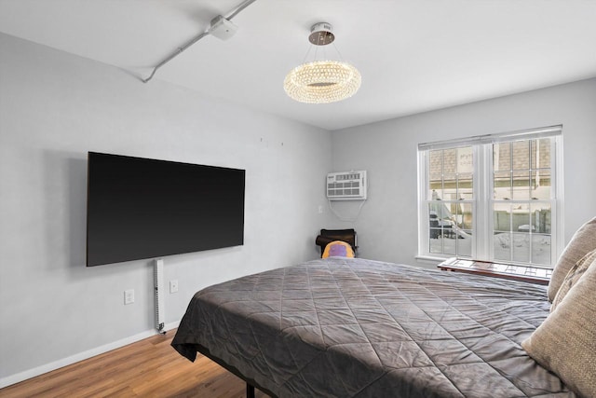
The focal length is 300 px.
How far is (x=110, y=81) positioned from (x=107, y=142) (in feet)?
1.78

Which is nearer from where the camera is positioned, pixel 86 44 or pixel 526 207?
pixel 86 44

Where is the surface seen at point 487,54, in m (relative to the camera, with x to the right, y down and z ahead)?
(1.54, -1.18, 2.40)

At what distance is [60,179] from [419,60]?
312 centimetres

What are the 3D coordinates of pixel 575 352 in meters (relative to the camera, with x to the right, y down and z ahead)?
(0.82, 0.46, 0.88)

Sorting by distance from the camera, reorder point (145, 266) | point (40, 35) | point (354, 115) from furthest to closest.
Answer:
point (354, 115), point (145, 266), point (40, 35)

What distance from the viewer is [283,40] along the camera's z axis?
220 centimetres

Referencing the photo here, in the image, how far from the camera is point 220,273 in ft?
11.2

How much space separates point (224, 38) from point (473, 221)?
3.46 m

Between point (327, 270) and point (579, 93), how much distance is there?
3.10 meters

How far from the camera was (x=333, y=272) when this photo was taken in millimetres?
2336

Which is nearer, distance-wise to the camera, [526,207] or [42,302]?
[42,302]

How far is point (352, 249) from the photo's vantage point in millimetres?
4273

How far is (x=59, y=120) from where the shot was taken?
2369 millimetres

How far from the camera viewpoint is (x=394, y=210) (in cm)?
423

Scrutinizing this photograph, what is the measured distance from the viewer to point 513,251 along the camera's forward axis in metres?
3.46

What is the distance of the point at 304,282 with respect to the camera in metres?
2.06

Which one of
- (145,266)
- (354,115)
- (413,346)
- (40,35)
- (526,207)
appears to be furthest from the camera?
(354,115)

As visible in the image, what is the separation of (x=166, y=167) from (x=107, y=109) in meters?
0.68

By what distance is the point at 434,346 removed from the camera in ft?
3.77

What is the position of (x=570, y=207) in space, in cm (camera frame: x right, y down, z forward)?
(278, 9, 301)

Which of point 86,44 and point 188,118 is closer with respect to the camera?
point 86,44

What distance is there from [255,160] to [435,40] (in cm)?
235
